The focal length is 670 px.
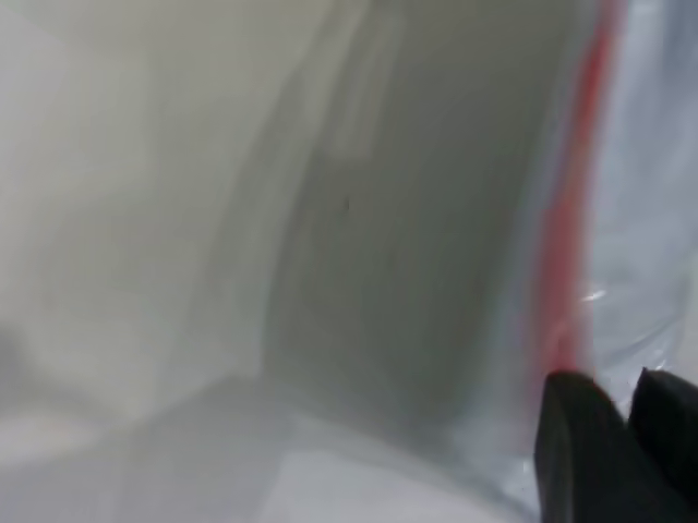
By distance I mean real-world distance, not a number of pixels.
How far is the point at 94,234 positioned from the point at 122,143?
24mm

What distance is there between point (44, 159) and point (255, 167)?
0.05 meters

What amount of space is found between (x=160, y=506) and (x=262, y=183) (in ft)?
0.30

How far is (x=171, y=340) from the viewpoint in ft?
0.58

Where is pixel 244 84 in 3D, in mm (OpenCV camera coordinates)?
(-30, -51, 183)

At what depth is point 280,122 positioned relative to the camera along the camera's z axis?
0.19m

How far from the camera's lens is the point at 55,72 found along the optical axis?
0.16 meters

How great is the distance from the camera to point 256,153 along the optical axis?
0.616 ft

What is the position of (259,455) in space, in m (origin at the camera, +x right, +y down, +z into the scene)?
(-0.028, 0.053, 0.190)

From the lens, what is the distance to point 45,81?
159mm

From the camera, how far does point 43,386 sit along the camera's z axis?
162mm

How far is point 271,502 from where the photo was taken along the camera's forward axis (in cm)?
19.3

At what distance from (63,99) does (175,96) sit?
0.03m

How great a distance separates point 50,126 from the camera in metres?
0.16

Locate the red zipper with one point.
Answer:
(562, 272)
